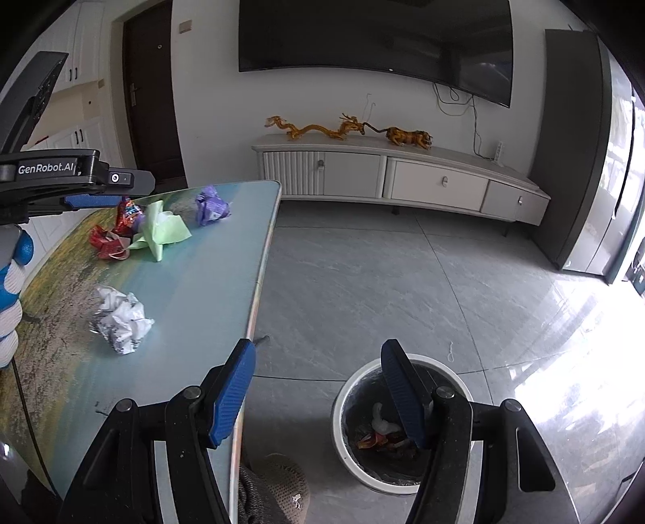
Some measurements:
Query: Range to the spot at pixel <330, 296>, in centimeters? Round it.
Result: Around 87 cm
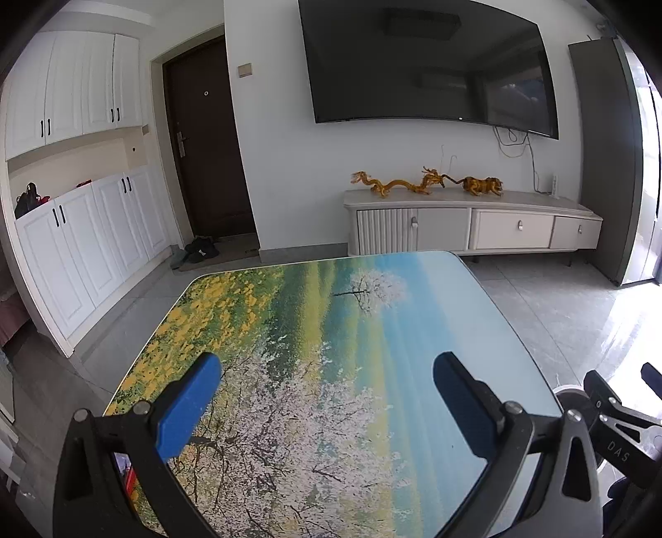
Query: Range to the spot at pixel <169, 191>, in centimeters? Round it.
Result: Around 192 cm
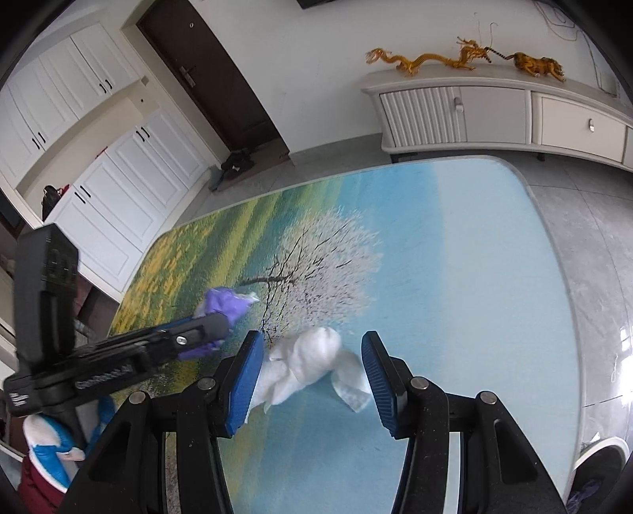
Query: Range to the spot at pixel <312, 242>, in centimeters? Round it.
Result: Around 20 cm
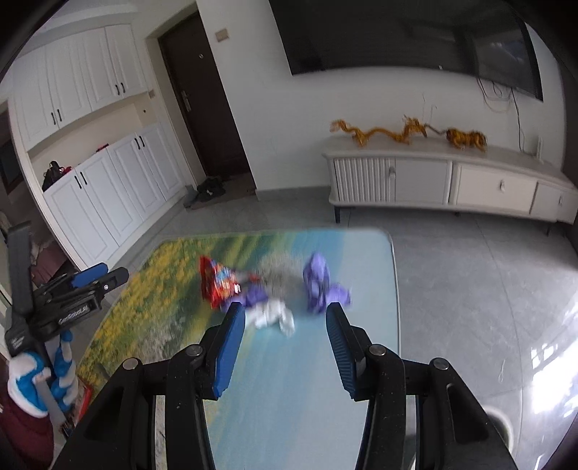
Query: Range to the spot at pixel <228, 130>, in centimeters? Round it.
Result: Around 193 cm
